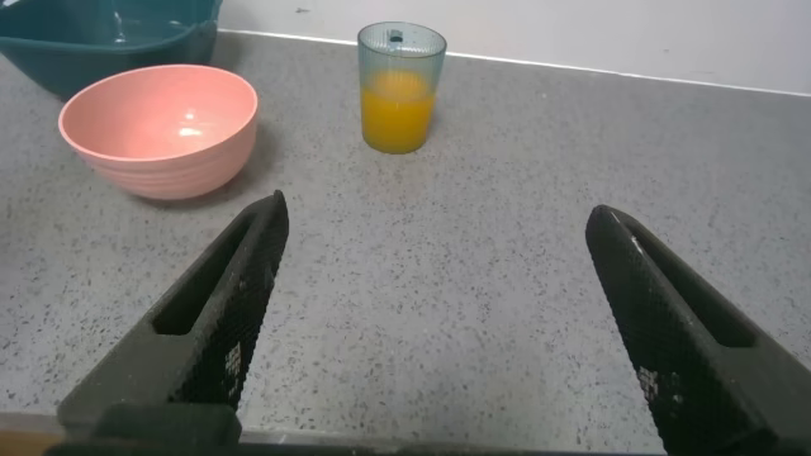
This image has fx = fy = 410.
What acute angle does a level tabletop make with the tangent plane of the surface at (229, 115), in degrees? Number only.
70
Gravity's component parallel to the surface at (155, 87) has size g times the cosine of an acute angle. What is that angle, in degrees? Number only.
18
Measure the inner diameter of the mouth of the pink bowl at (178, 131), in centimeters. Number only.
13.9
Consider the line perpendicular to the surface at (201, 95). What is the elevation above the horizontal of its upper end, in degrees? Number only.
17
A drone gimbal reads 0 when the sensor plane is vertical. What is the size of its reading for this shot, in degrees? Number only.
45
